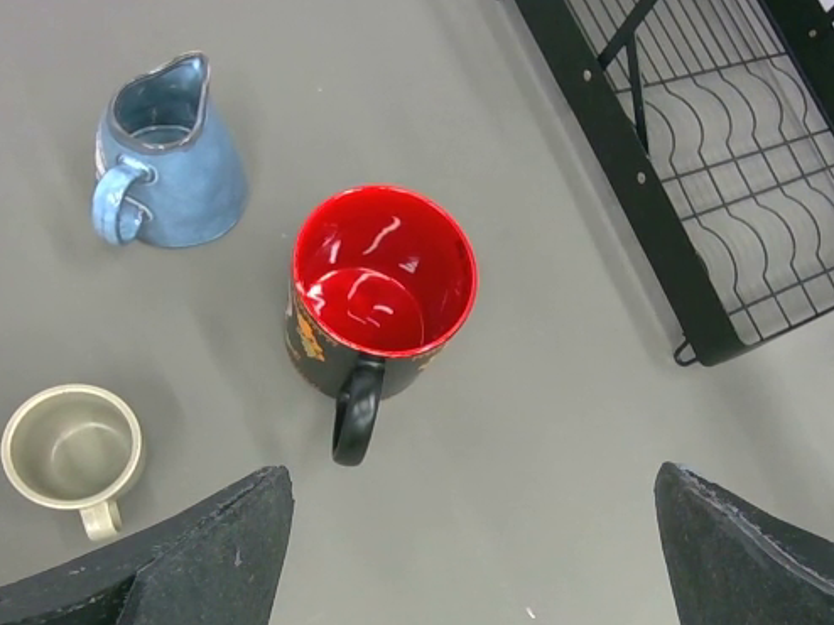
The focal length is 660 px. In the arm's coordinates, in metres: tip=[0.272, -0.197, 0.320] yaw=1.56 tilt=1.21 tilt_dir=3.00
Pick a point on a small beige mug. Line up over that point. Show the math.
Small beige mug: pixel (71, 441)
Where the gripper would land: (333, 566)
Error right in the picture ≈ -0.161 m
Error up in the picture ≈ 0.069 m
Picture right, in the arm's axes = (cos(yaw), sin(yaw)) = (cos(1.56), sin(1.56)) = (0.011, 1.000)
Picture up, in the arm's axes = (-sin(yaw), cos(yaw)) = (-1.000, 0.011)
Move = error right × picture right + error up × picture up = -0.161 × (0.011, 1.000) + 0.069 × (-1.000, 0.011) = (-0.071, -0.160) m
New position = tip + move = (0.272, -0.197) + (-0.071, -0.160) = (0.201, -0.357) m
Length of the move = √((-0.071)² + (-0.160)²) = 0.175 m
Lined up already (within 0.02 m)? 0.175 ≥ 0.02, so no
